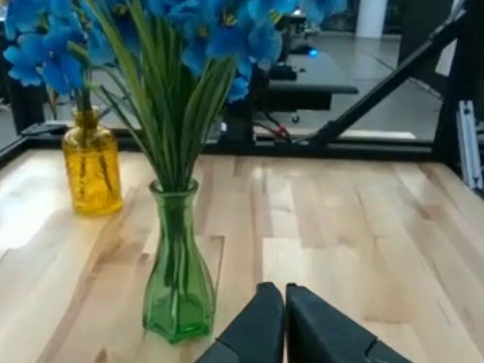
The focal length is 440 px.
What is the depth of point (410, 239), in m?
0.52
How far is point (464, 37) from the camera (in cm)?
66.7
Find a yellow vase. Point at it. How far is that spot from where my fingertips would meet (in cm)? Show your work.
Where the fingertips would meet: pixel (285, 303), depth ≈ 11.0 cm
Yellow vase: pixel (89, 143), depth ≈ 52.0 cm
Forward = object depth − fingertip depth = 52.0 − 11.0 = 41.0 cm
Right of the fingertips ≈ -19.6 cm
Down from the fingertips ≈ -11.8 cm
Total distance = √(forward² + right² + down²) = √(41.0² + (-19.6)² + (-11.8)²) = 47.0 cm
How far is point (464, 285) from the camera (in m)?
0.44
